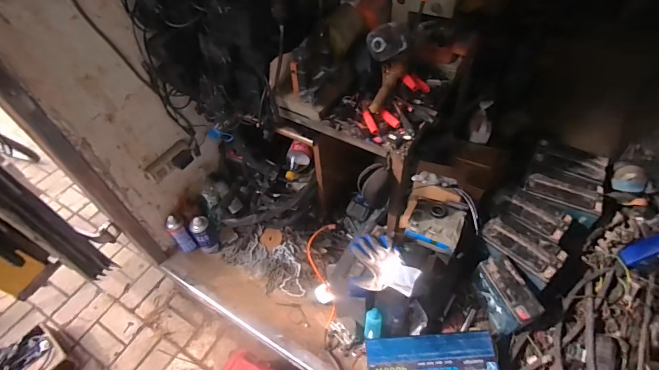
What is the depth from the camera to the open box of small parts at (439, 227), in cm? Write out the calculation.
Opposite edges: (408, 219), (460, 238)
True size across the view ≈ 15.4 cm
Size in pixels = sqrt((460 - 408)^2 + (238 - 219)^2) = 55 px
Focal length ≈ 360 px
Distance from the camera = focal length * true size / size in pixels = 360 * 15.4 / 55 = 100.8 cm
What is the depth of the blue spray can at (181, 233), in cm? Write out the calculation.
Opposite edges: (168, 216), (193, 250)
True size across the view ≈ 15.1 cm
Size in pixels = sqrt((193 - 168)^2 + (250 - 216)^2) = 42 px
Distance from the camera = focal length * true size / size in pixels = 360 * 15.1 / 42 = 129.4 cm
